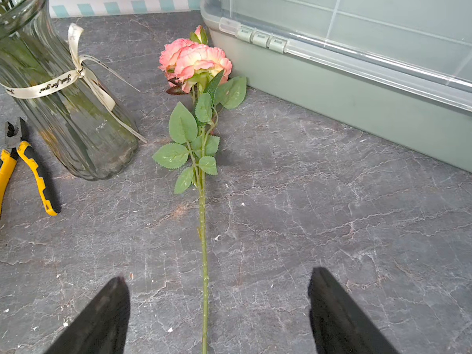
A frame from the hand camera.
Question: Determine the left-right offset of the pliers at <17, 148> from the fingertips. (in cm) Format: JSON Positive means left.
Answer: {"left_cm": 28.3}

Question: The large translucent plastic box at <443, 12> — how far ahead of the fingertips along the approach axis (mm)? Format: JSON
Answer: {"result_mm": 172}

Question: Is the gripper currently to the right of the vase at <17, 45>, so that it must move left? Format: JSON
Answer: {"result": true}

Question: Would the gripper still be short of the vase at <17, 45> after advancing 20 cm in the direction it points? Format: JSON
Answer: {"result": false}

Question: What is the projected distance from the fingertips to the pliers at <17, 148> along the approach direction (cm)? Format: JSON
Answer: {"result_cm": 27.0}

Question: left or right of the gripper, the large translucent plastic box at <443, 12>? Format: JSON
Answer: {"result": "right"}

